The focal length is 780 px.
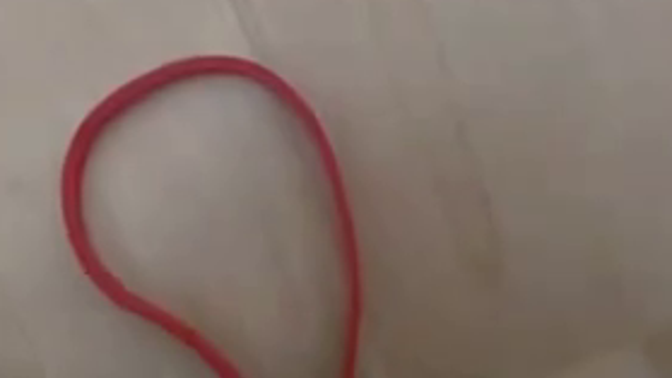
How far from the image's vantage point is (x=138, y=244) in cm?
11.1

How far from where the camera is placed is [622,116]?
0.373 feet

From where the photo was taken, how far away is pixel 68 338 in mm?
110

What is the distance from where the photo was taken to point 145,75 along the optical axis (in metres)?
0.111

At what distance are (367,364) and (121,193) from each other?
0.043m

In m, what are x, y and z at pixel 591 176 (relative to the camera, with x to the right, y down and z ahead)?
(0.036, -0.001, 0.113)

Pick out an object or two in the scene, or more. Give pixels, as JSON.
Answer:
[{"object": "red rubber band", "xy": [196, 340]}]

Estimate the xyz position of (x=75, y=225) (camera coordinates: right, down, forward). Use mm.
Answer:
(-37, 5, 110)

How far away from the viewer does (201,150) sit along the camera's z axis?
111 millimetres

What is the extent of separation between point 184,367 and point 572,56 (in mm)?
70

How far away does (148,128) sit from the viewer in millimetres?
111

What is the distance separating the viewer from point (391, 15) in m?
0.113

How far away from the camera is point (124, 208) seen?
11.1 centimetres

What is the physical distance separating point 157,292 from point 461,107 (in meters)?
0.050

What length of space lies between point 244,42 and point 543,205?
4.8 cm
